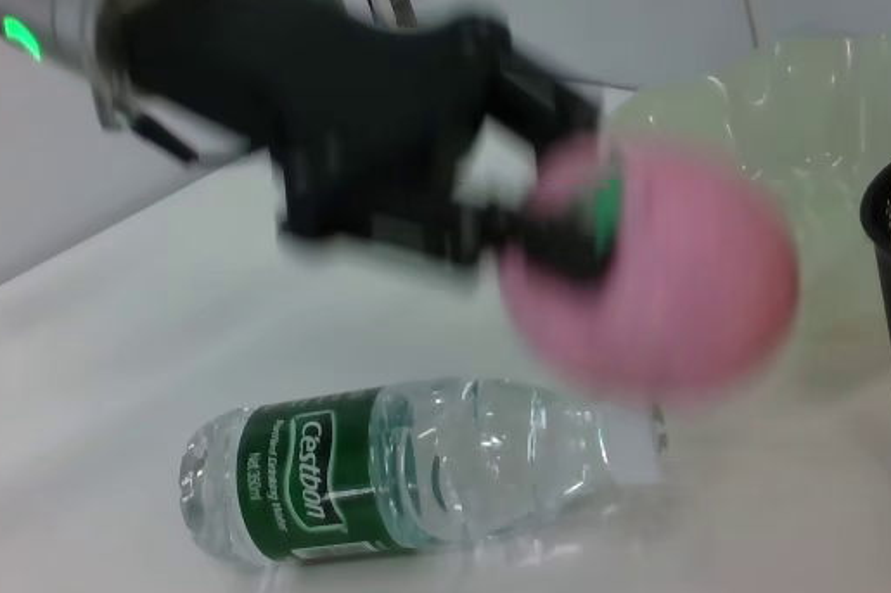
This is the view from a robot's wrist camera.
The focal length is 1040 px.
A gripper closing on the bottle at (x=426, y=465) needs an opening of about 5.9 cm.
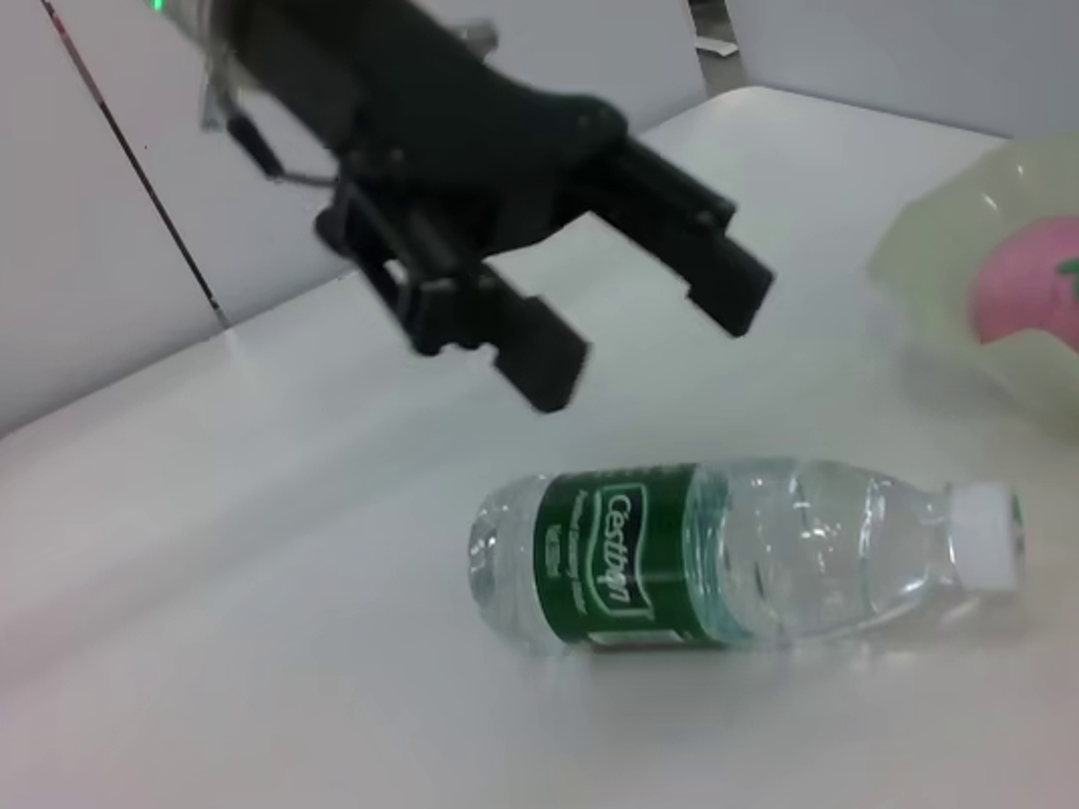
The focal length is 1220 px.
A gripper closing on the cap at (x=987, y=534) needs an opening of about 2.1 cm.
